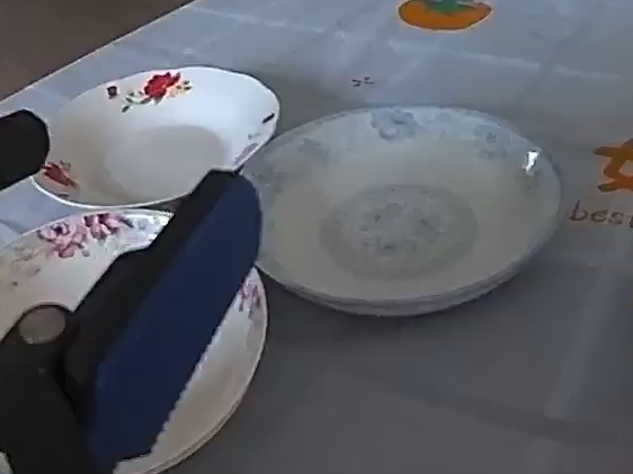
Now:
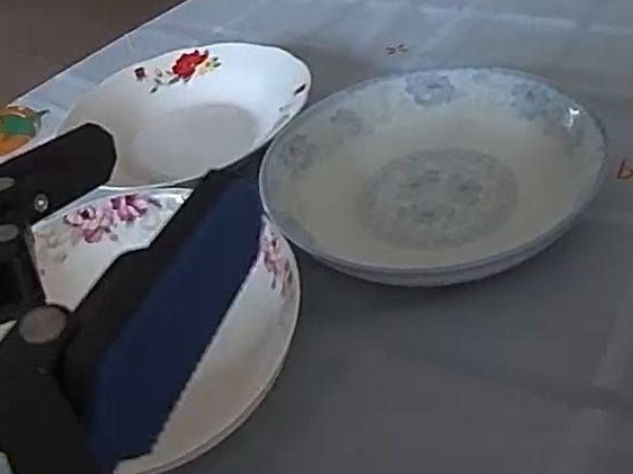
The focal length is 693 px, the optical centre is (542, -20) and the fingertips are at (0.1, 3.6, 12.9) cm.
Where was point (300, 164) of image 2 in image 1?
[268, 192]
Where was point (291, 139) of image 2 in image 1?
[259, 166]
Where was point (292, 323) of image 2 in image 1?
[260, 345]
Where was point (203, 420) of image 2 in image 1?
[185, 428]
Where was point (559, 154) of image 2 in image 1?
[517, 195]
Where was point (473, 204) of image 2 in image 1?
[434, 238]
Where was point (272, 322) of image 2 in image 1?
[241, 343]
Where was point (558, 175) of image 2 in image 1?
[515, 214]
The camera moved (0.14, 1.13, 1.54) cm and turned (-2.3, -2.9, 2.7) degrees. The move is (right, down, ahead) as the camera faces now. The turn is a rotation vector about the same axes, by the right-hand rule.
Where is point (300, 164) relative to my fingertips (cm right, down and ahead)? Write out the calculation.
Same point in image 1: (268, 192)
Lens distortion: too large to triangulate
Depth ≈ 34.1 cm
Right of the camera ≈ -12.8 cm
Down from the camera ≈ 9.8 cm
From the fingertips = (right, down, depth) − fingertips = (-12.8, 9.8, 34.1) − (0.1, 3.6, 12.9) = (-12.9, 6.2, 21.2) cm
Between the fingers? no
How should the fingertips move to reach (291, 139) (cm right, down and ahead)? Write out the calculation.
Same point in image 1: (259, 166)
Lens distortion: too large to triangulate
Depth ≈ 34.8 cm
Right of the camera ≈ -13.5 cm
Down from the camera ≈ 8.5 cm
From the fingertips = (right, down, depth) − fingertips = (-13.5, 8.5, 34.8) − (0.1, 3.6, 12.9) = (-13.6, 4.9, 21.9) cm
Between the fingers? no
